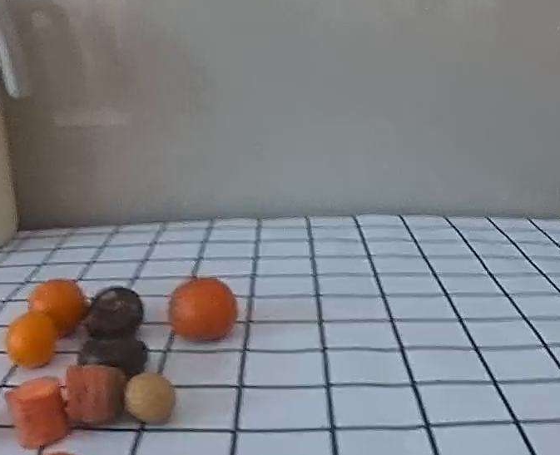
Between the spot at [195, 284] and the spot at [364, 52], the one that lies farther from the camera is the spot at [364, 52].
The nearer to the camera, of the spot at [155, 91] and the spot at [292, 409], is the spot at [292, 409].
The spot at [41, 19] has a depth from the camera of 58.3cm.
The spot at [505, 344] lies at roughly 36.7cm from the camera.
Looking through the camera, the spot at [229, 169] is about 62.7cm away.
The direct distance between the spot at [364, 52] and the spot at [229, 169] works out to 17.9cm.
